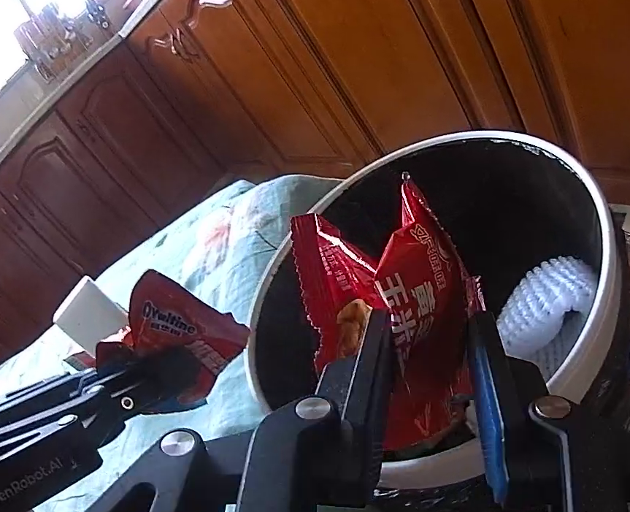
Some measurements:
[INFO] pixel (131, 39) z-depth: 131 centimeters
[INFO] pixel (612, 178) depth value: 57 centimeters
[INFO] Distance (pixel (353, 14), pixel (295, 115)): 40 centimeters
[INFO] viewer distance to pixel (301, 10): 71 centimeters
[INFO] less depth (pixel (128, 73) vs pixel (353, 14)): pixel (353, 14)
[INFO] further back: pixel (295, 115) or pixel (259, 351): pixel (295, 115)
